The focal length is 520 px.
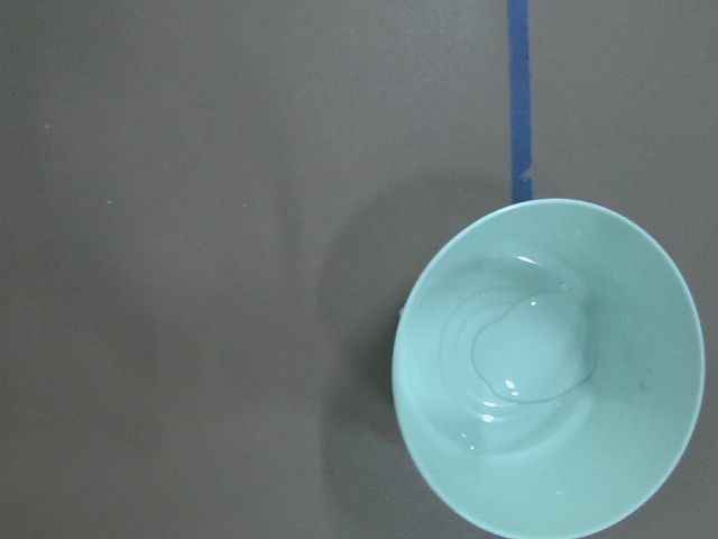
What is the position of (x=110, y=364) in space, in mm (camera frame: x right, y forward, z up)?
(-99, 206, -37)

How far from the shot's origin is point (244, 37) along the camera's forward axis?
21.6cm

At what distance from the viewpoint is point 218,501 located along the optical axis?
0.697ft

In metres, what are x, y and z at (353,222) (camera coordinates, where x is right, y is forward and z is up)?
(-0.002, 0.223, 0.021)

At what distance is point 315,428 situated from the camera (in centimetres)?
21.9

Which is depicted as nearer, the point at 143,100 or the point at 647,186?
the point at 143,100

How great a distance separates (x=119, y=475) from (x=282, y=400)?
0.070m

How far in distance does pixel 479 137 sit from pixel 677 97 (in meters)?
0.103

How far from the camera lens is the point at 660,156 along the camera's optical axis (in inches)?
9.76

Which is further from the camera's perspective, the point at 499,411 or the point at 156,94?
the point at 499,411

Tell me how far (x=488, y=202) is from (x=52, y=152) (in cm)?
18.1

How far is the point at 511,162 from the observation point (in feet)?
0.773

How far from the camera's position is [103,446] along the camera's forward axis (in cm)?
20.6

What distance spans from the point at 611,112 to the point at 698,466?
0.174 m

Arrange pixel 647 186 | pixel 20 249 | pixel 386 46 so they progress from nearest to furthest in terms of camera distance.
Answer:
pixel 20 249 → pixel 386 46 → pixel 647 186

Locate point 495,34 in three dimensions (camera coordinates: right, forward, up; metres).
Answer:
(0.061, 0.235, 0.107)

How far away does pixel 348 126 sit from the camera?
0.223 metres

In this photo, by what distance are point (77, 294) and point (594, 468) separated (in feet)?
0.718

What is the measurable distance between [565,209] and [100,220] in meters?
0.180

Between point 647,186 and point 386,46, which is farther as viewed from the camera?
point 647,186

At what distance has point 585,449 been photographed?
0.728 ft

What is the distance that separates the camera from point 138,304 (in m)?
0.208

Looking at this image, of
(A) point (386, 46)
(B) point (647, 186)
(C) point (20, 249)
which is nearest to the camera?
(C) point (20, 249)
